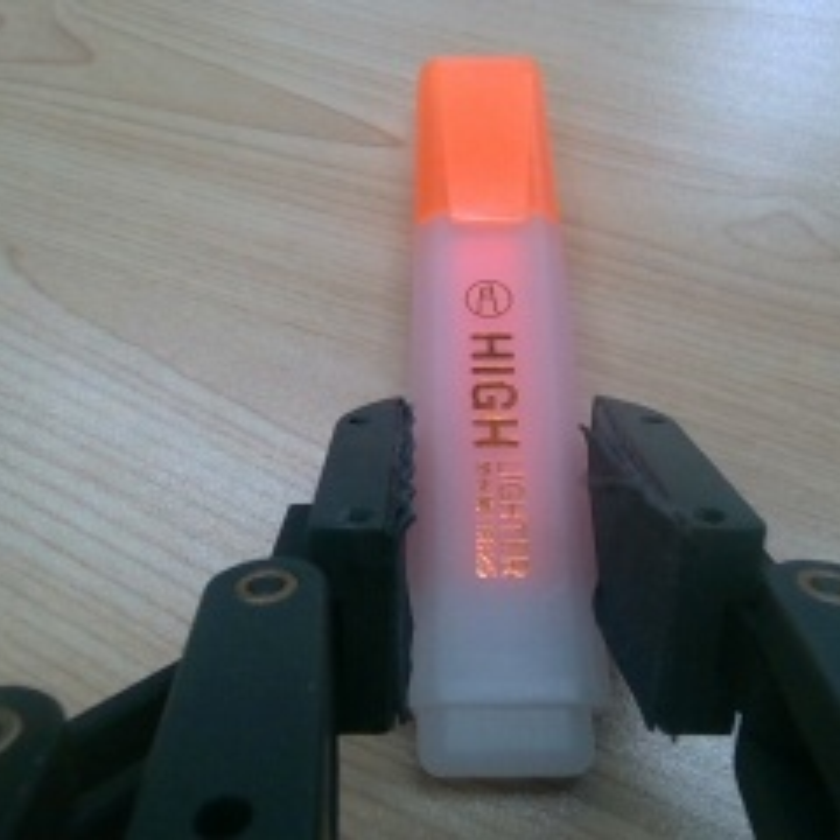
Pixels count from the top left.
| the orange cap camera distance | 11.4 cm |
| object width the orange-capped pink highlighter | 2.0 cm |
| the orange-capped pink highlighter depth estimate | 7.9 cm |
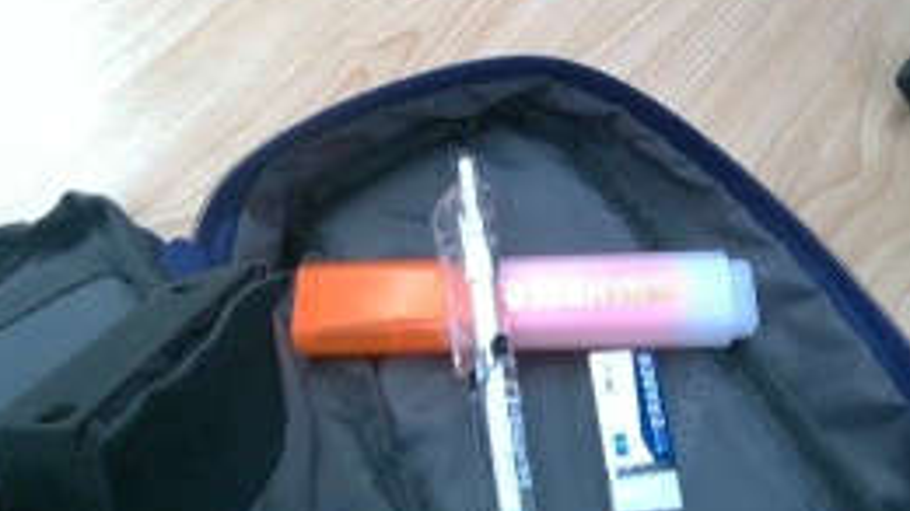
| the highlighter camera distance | 19.6 cm |
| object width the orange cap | 2.3 cm |
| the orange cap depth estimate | 19.5 cm |
